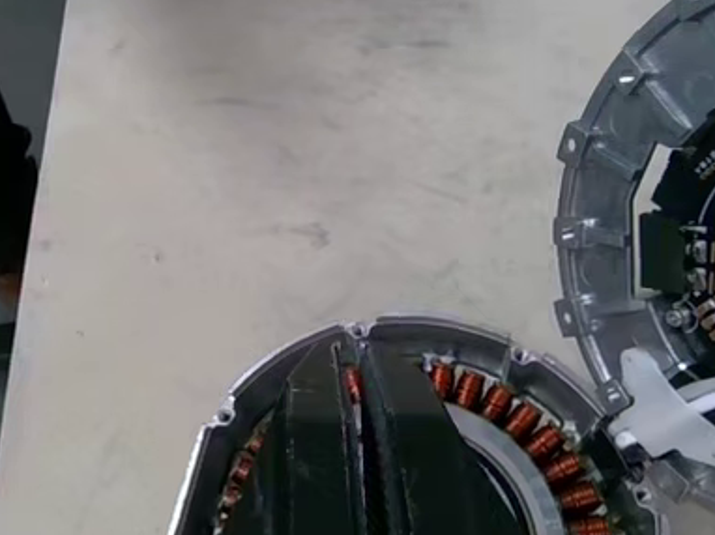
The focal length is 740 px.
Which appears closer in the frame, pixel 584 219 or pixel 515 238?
pixel 584 219

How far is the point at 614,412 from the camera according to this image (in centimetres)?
12.8

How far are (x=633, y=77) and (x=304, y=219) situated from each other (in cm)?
9.3

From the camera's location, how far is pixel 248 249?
0.19 metres

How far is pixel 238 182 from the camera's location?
0.644 feet

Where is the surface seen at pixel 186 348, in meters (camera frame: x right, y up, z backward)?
(-0.041, -0.020, -0.175)

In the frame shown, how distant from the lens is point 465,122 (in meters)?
0.20

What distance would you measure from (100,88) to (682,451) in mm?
180

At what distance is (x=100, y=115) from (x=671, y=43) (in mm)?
158

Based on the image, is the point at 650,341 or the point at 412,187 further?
the point at 412,187

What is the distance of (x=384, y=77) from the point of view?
0.684 feet

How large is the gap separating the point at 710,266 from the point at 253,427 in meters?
0.08

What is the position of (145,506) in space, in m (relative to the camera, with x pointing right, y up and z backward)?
(-0.046, -0.052, -0.158)

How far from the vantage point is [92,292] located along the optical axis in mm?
184

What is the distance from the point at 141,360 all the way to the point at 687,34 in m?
0.13

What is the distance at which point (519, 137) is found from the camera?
0.20 metres

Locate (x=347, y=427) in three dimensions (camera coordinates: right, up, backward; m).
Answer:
(-0.001, -0.017, -0.078)

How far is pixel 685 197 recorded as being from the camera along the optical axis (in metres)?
0.12

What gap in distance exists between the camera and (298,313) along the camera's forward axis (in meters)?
0.18
